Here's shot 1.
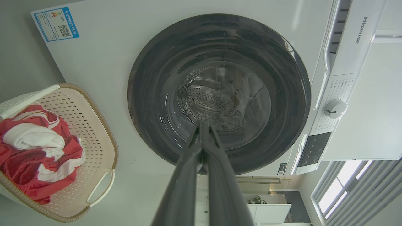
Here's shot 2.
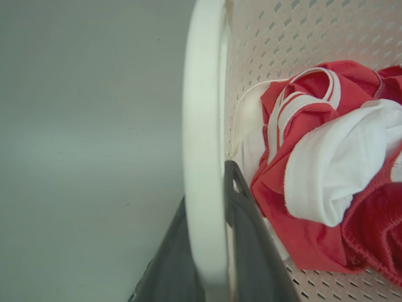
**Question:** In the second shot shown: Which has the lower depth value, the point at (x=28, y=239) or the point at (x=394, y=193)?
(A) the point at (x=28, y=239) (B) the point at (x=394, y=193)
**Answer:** (B) the point at (x=394, y=193)

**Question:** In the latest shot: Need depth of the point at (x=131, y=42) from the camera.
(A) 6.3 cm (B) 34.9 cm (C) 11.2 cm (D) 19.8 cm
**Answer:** (B) 34.9 cm

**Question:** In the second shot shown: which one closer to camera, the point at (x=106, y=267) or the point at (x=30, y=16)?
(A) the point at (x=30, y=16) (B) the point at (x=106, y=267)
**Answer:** (B) the point at (x=106, y=267)

